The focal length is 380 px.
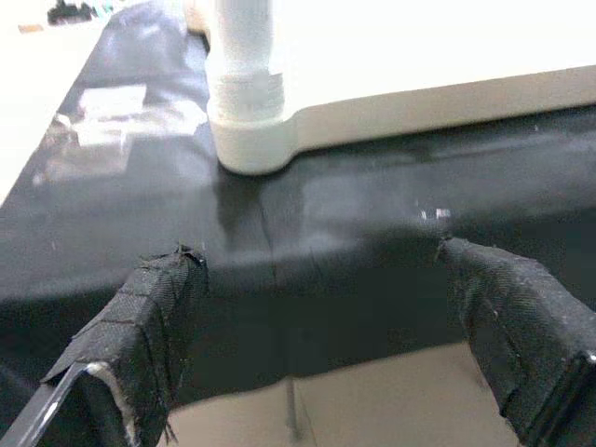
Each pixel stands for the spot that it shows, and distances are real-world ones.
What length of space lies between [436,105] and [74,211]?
0.838 ft

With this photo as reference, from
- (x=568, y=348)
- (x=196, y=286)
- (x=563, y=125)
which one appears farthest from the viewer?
(x=563, y=125)

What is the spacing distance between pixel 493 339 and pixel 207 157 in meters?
0.246

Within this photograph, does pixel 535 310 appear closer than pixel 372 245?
Yes

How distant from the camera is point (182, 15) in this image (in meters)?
0.592

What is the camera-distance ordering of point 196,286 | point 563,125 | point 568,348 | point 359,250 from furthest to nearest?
point 563,125
point 359,250
point 196,286
point 568,348

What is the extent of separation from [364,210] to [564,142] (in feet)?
0.530

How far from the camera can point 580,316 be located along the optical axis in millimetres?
65

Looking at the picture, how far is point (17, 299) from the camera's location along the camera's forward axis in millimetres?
196

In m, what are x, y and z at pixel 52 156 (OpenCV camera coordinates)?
(-0.193, -0.055, 0.297)

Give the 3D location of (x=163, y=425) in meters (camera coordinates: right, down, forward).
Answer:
(-0.028, 0.041, 0.079)

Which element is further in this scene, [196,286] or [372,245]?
[372,245]

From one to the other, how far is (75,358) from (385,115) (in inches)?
9.83

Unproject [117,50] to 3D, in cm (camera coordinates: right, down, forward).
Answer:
(-23.0, -22.4, 48.0)

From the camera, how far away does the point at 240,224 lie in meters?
0.229

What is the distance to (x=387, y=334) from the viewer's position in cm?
23.7

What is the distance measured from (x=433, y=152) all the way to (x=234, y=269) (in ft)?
0.537

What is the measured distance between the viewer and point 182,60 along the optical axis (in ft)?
1.453

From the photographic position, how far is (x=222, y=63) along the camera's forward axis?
228 mm

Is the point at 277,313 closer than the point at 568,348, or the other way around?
the point at 568,348

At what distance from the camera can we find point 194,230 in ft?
0.747

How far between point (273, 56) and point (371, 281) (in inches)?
5.70

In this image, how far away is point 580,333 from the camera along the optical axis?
0.201ft
